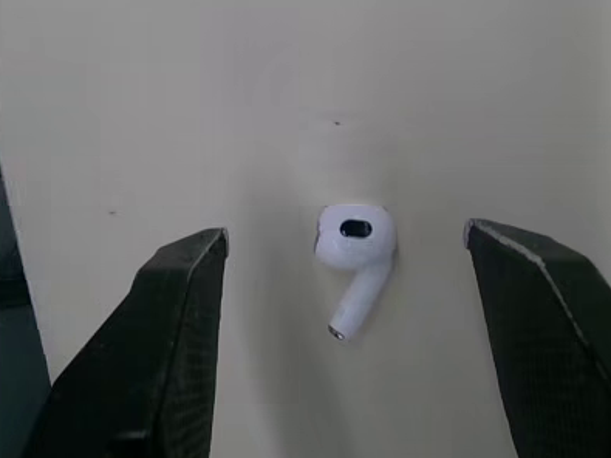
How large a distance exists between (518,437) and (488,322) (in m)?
0.02

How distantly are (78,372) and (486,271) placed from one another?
0.06 m

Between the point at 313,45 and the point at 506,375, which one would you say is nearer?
the point at 506,375

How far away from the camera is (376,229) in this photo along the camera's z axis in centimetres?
13.4

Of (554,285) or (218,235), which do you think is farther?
(218,235)

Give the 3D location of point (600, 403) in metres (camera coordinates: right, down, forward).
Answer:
(0.030, 0.018, 0.063)

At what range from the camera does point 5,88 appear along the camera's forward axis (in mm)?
135

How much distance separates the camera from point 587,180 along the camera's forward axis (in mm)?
133

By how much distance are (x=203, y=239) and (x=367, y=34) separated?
0.191 ft

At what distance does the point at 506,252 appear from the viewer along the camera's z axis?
0.09m

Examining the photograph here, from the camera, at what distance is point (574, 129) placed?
0.426 feet

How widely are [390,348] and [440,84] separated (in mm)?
61

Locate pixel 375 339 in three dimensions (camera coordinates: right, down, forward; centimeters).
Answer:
(1.6, 2.5, 14.2)

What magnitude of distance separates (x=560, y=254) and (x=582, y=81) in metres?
0.06

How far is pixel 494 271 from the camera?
9.5 centimetres

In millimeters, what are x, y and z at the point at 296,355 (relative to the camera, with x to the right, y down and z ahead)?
(-2, 29, 144)

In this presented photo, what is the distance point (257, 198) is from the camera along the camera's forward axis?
13.7 cm

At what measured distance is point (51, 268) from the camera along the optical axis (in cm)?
14.6

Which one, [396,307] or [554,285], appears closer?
[554,285]

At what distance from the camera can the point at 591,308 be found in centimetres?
6.9

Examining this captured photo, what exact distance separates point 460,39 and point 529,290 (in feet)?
0.22
